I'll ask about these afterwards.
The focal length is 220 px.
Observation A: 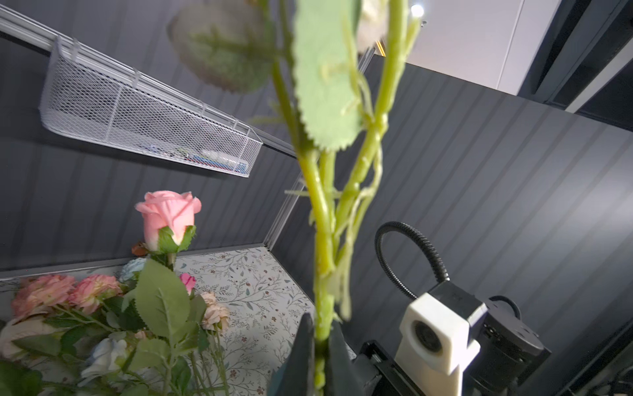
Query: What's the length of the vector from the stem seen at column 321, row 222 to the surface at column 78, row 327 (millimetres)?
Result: 596 millimetres.
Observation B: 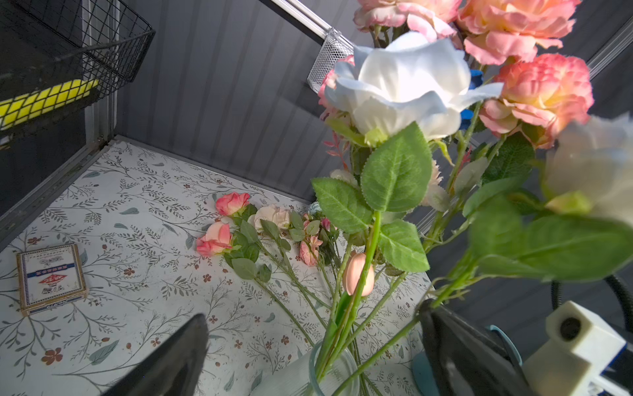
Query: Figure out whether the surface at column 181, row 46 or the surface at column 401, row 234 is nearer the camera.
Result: The surface at column 401, row 234.
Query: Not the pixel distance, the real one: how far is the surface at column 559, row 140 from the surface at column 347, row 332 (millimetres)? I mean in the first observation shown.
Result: 876 millimetres.
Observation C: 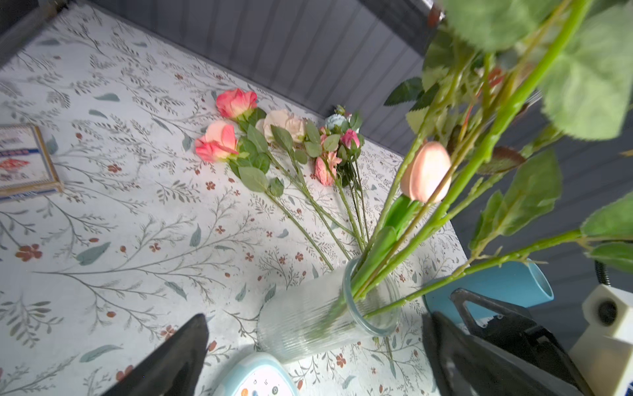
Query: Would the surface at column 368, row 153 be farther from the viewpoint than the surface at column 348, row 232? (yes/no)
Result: Yes.
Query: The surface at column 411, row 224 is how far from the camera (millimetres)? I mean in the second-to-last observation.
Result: 172 millimetres.
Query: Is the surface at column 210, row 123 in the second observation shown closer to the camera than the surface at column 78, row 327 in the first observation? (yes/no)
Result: No.
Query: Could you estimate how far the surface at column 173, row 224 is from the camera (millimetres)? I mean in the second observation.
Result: 495 millimetres.
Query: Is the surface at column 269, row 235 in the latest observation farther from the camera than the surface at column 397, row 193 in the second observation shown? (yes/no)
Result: Yes.
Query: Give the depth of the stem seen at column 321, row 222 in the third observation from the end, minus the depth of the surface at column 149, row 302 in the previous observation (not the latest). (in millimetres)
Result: -316 millimetres.
